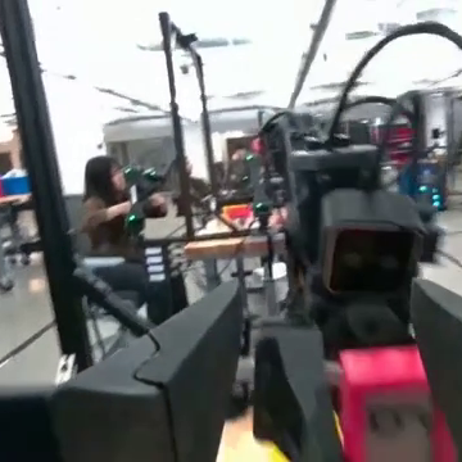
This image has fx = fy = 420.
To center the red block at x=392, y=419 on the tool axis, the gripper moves 2.5 centimeters right and 6.1 centimeters down.
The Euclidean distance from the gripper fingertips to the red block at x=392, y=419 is 6.9 centimeters.
